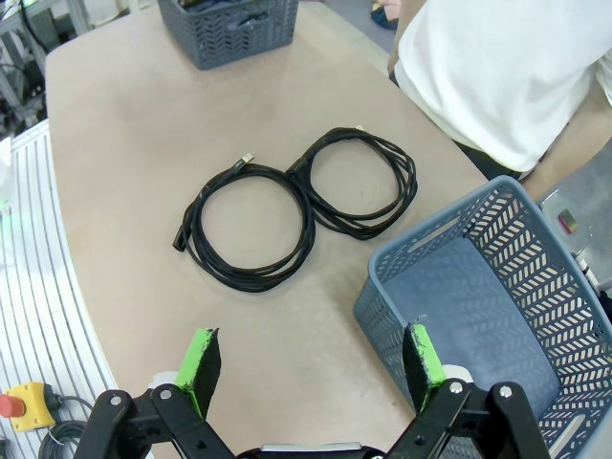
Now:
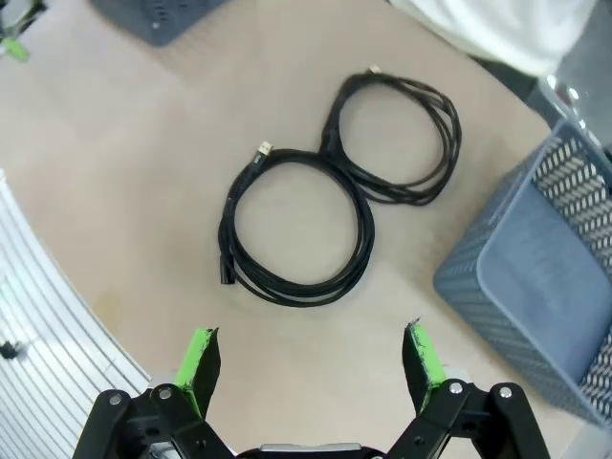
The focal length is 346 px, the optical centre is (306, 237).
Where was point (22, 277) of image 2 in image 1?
[23, 213]
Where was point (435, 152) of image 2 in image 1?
[388, 199]
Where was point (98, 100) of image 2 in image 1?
[142, 93]
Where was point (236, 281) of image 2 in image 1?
[186, 249]
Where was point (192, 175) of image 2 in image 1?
[187, 165]
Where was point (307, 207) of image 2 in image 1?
[264, 212]
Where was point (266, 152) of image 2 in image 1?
[247, 160]
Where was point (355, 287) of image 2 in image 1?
[282, 286]
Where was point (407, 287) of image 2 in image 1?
[328, 301]
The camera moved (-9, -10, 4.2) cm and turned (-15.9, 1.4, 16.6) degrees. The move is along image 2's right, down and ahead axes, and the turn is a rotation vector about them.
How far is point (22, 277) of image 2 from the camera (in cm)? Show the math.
Match in image 1: (23, 213)
Lens distortion: too large to triangulate
Depth ≈ 48.9 cm
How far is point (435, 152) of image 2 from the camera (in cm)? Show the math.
Match in image 1: (388, 199)
Lens distortion: too large to triangulate
Depth ≈ 39.5 cm
